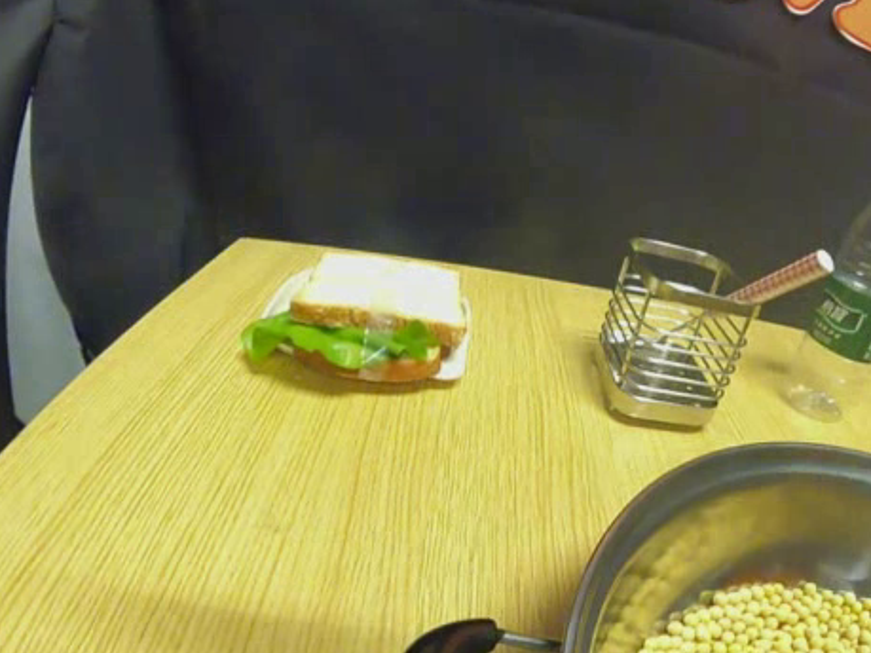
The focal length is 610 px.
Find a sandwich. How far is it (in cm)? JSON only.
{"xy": [374, 321], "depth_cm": 34.4}
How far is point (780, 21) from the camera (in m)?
0.470
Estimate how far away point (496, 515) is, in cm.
28.5
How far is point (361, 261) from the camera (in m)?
0.422
